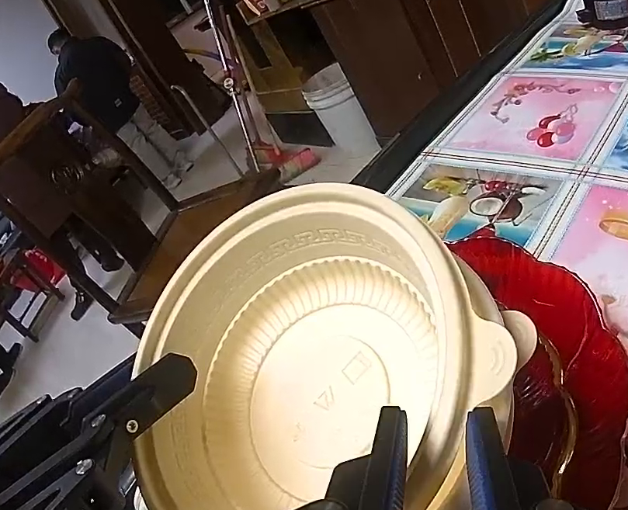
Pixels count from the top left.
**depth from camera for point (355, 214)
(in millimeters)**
173 mm.

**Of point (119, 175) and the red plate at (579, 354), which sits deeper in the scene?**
Point (119, 175) is more distant.

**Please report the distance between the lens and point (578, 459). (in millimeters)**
Its depth is about 147 mm.

